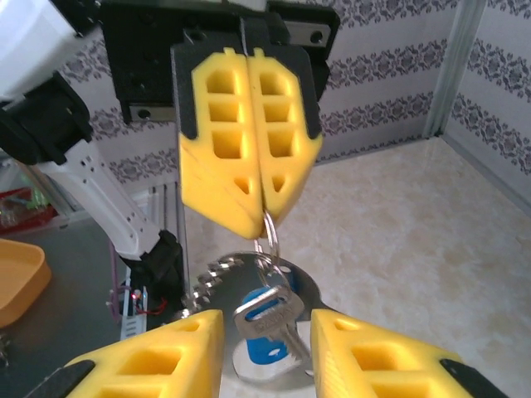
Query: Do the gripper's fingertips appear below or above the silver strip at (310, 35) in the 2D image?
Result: In the 2D image, the gripper's fingertips are below the silver strip at (310, 35).
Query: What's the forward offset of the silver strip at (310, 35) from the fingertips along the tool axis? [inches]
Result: 4.1 inches or so.
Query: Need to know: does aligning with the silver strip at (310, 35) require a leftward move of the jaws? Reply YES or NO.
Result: NO
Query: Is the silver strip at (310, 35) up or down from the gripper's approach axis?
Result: The gripper should go up.
